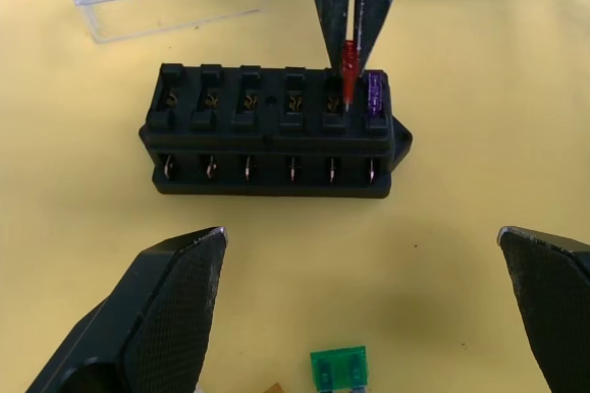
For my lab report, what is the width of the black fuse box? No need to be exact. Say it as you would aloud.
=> Five centimetres
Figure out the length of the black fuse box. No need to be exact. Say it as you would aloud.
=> Ten centimetres
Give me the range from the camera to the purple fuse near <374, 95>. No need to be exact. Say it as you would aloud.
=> Fourteen centimetres
